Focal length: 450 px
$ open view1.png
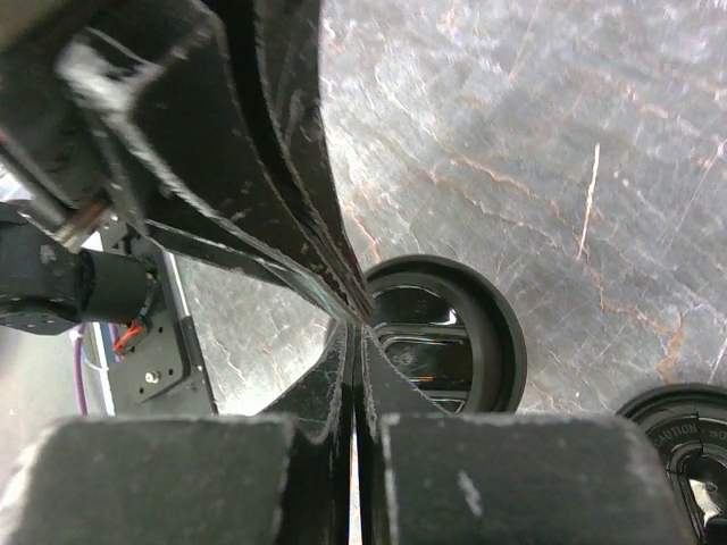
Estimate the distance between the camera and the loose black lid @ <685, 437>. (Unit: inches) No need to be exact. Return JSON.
{"answer_in": 8}

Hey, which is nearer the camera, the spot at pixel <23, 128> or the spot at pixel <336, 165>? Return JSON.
{"answer": "spot at pixel <23, 128>"}

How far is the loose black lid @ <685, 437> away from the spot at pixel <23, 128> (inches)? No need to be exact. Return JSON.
{"answer_in": 10}

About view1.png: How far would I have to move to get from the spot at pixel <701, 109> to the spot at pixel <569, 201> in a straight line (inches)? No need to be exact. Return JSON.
{"answer_in": 3}

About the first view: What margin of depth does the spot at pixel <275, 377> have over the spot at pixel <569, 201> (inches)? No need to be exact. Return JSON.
{"answer_in": 3}

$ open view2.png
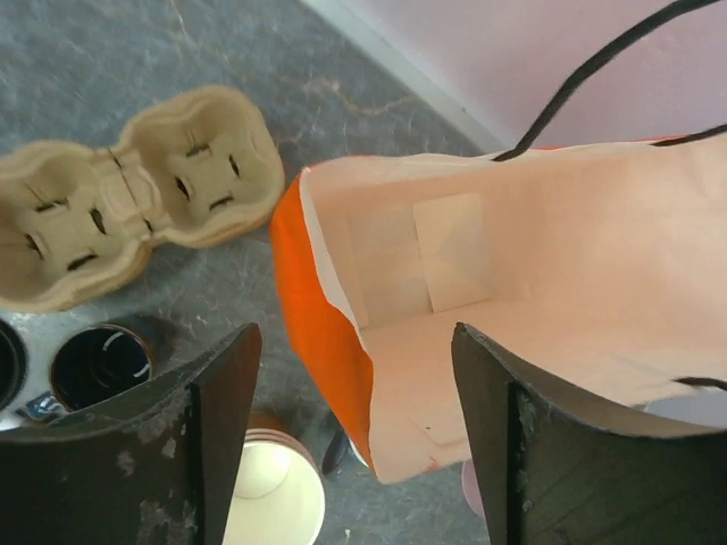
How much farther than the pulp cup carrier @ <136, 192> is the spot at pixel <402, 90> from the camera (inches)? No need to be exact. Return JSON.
{"answer_in": 5}

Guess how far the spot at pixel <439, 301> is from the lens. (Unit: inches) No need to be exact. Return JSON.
{"answer_in": 17}

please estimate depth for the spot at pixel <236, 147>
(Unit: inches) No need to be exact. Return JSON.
{"answer_in": 14}

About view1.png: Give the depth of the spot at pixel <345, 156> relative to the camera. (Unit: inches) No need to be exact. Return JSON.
{"answer_in": 13}

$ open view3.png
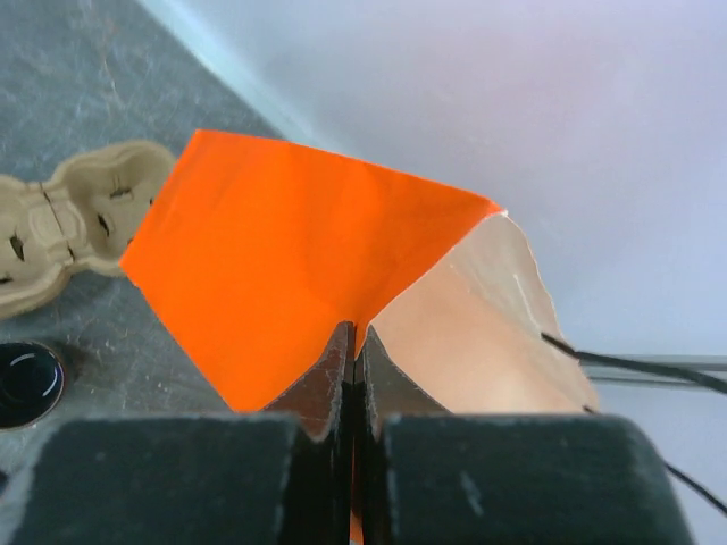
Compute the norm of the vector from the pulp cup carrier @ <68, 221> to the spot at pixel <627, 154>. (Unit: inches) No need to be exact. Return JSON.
{"answer_in": 17}

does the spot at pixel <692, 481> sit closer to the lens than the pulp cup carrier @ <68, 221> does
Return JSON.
{"answer": false}

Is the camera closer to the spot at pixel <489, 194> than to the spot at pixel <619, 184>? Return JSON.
{"answer": false}

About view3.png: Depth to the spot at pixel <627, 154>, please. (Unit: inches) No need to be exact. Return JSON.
{"answer_in": 14}

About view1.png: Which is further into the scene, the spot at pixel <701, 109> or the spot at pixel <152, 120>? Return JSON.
{"answer": "spot at pixel <701, 109>"}

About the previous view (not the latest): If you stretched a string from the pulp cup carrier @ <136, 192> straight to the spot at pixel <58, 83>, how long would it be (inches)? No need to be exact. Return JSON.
{"answer_in": 6}

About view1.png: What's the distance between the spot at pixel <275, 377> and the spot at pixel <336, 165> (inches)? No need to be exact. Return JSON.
{"answer_in": 7}

